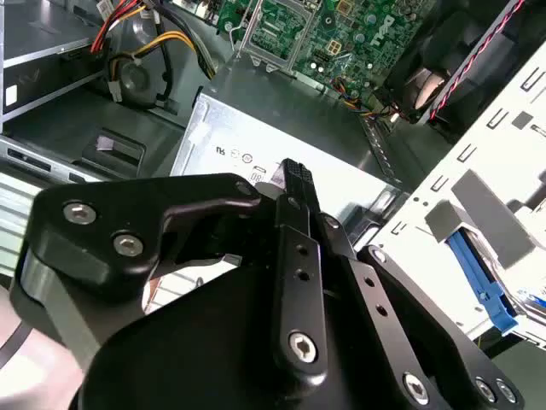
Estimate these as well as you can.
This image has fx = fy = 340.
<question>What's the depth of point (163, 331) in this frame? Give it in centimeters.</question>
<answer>About 6.3cm</answer>
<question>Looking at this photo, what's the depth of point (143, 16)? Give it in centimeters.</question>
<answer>About 30.2cm</answer>
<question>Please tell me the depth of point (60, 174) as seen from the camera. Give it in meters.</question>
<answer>About 0.215m</answer>
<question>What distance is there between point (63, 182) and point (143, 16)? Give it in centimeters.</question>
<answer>About 17.8cm</answer>
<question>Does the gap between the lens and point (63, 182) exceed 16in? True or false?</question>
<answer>False</answer>
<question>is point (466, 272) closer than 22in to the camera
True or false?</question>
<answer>True</answer>
